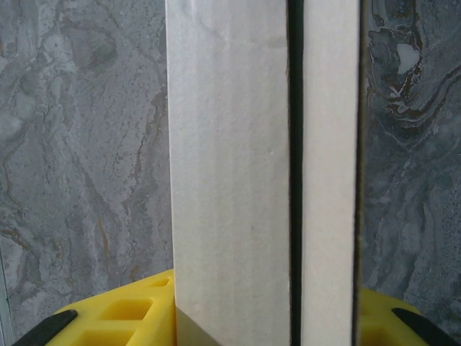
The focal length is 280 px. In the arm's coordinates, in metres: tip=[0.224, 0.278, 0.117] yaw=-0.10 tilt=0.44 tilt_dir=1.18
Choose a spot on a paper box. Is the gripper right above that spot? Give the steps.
Paper box: at (237, 166)
Spot straight below the gripper: (234, 279)
Error right in the picture ≈ -0.004 m
Error up in the picture ≈ 0.038 m
Picture right, in the arm's axes = (cos(yaw), sin(yaw)) = (cos(-0.10), sin(-0.10)) = (0.995, -0.100)
Picture up, in the arm's axes = (-sin(yaw), cos(yaw)) = (0.100, 0.995)
Move = error right × picture right + error up × picture up = -0.004 × (0.995, -0.100) + 0.038 × (0.100, 0.995) = (0.000, 0.038) m
New position = tip + move = (0.224, 0.278) + (0.000, 0.038) = (0.224, 0.316) m
Distance to move = √(0.000² + 0.038²) = 0.038 m
Lined up (within 0.02 m)? 0.038 ≥ 0.02, so no
